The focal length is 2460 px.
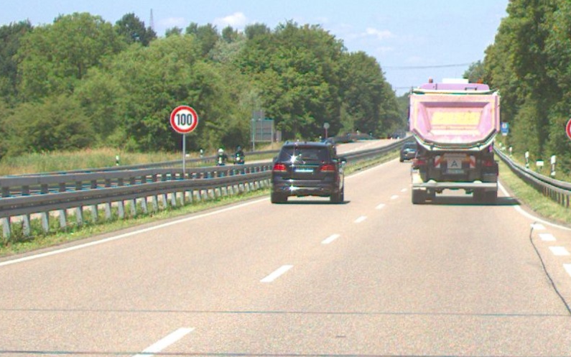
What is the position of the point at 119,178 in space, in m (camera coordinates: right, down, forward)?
(-3.44, 0.01, 51.39)

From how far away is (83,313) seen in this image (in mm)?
23474

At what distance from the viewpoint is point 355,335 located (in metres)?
20.8

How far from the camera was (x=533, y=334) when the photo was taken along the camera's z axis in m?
21.1

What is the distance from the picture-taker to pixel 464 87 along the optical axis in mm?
77134

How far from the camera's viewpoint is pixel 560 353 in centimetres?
1917

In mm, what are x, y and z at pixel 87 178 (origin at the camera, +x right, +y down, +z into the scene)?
(-3758, -6, 46944)

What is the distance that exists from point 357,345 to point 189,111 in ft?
154

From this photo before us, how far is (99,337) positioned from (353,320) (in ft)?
10.8

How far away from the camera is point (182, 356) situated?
61.5ft

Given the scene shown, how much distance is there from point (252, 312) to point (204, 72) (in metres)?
43.1

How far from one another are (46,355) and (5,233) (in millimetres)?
21075

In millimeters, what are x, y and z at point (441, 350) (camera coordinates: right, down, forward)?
(1239, 1358, 19516)

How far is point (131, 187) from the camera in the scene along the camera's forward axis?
53.5m

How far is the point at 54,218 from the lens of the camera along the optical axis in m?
43.5

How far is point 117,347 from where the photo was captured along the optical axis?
19469mm
